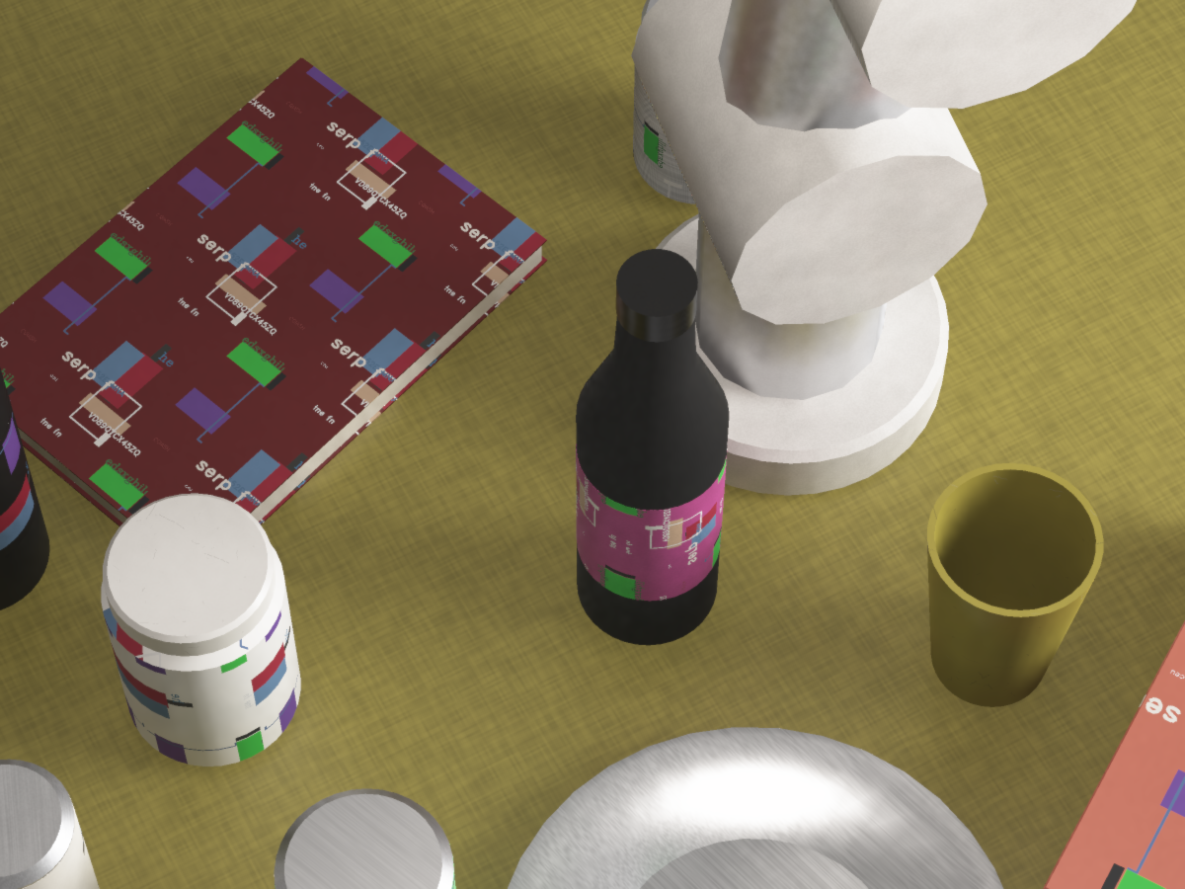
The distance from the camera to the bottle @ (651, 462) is 4.2 feet.
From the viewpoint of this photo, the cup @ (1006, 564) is 4.5 feet away.
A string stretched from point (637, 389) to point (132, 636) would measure 0.7 feet.
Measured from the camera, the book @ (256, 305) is 4.8 feet away.
